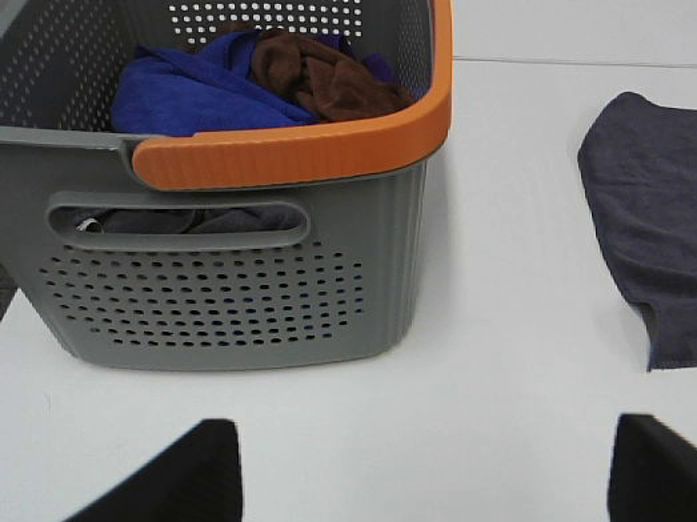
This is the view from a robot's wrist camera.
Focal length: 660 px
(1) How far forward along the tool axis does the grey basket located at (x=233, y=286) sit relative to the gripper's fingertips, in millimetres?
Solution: 233 mm
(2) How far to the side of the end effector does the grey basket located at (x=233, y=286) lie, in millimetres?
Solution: left by 99 mm
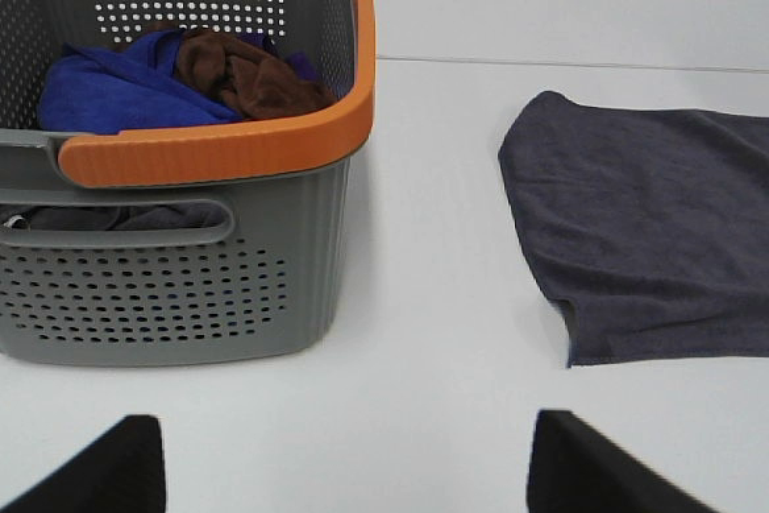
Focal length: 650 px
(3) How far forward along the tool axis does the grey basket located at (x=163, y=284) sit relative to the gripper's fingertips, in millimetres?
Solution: 235 mm
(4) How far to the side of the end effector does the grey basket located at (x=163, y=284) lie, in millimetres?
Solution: left by 96 mm
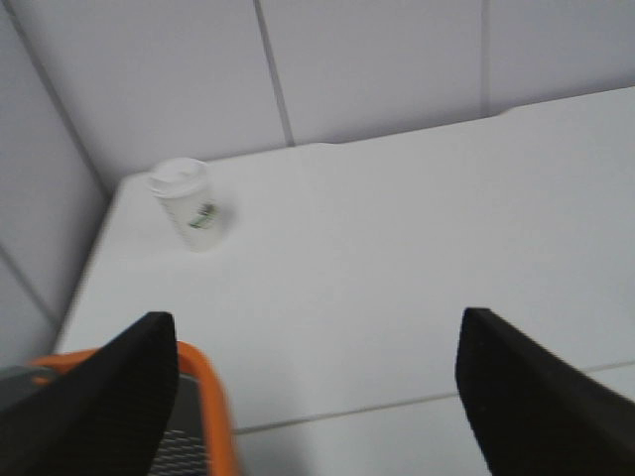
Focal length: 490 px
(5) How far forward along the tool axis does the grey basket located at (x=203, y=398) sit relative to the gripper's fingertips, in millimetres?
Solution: 137 mm
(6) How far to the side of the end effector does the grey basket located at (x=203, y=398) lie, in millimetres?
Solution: left by 65 mm
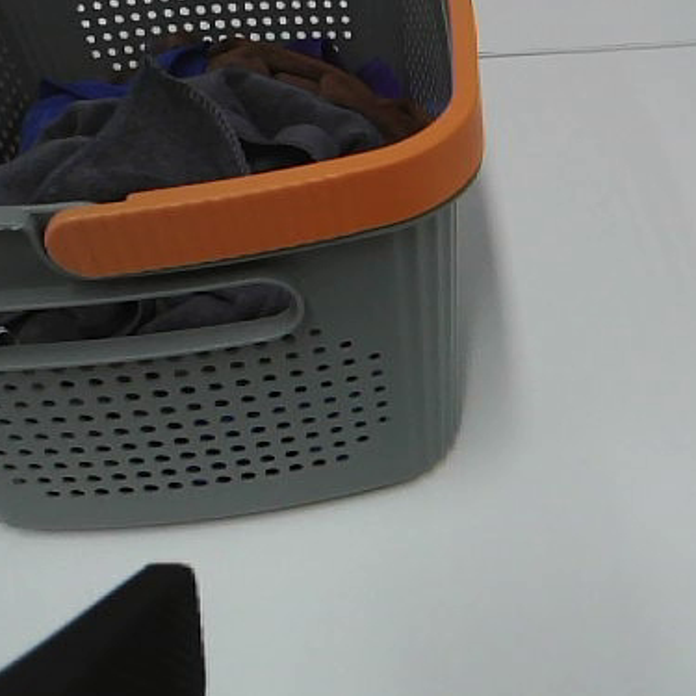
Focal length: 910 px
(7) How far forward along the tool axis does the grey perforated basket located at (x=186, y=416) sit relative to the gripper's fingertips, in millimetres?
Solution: 234 mm
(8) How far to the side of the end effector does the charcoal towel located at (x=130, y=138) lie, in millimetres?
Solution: left by 158 mm
